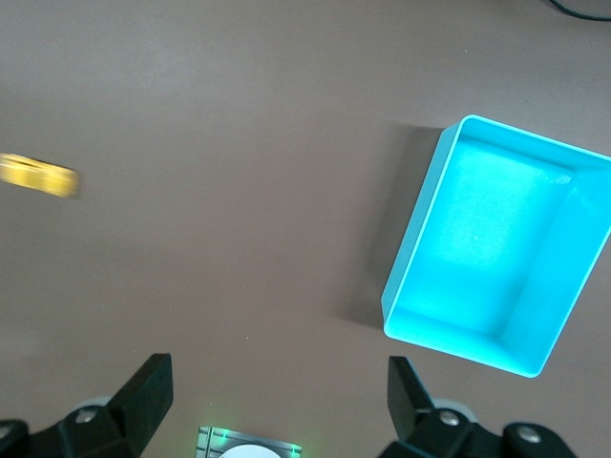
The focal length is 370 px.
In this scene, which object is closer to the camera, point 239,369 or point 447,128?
point 447,128

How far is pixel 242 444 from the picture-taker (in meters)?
0.693

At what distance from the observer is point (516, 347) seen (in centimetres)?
57.6

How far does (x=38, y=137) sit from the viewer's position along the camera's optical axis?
0.590m

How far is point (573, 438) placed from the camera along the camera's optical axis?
667 mm

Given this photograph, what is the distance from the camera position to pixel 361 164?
58.0 centimetres

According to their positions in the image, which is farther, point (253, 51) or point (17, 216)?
point (17, 216)

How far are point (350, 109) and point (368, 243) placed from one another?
0.214 m

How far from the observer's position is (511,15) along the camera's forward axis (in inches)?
20.81

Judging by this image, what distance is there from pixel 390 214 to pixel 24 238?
0.621 metres

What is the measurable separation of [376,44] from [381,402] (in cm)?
60.1

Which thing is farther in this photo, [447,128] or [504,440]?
[447,128]

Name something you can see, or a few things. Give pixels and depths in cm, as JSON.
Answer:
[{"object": "bin", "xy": [413, 246], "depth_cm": 49.6}, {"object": "car", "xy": [40, 176], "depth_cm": 59.9}]

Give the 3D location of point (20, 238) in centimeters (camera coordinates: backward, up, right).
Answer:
(-62.6, -1.3, -49.2)

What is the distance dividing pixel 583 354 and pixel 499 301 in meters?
0.183

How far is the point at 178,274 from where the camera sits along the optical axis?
2.066 ft

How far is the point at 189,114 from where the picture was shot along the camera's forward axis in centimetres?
57.4

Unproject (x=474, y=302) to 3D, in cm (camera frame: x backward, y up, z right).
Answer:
(-61.7, -12.2, 27.9)
